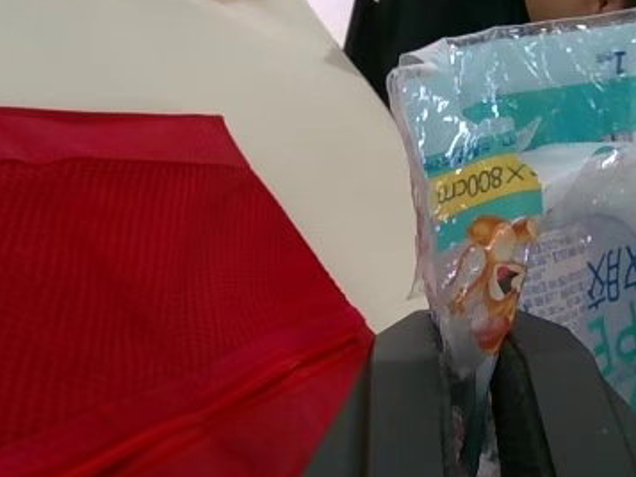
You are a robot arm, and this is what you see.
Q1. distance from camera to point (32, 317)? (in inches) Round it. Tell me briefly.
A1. The estimated depth of point (32, 317) from the camera is 8 in.

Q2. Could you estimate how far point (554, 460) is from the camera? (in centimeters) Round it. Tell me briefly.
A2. Point (554, 460) appears at a camera distance of 6 cm.

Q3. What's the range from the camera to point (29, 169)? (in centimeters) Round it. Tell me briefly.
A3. The depth of point (29, 169) is 26 cm.

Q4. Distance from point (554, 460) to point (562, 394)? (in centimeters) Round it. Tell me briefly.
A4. distance from point (562, 394) to point (554, 460) is roughly 1 cm

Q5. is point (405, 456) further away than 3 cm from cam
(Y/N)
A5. Y

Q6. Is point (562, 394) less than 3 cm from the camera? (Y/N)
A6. N

